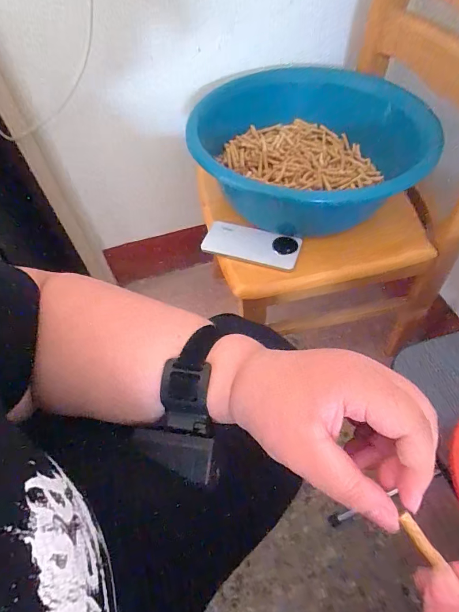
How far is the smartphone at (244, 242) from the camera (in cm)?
61.6
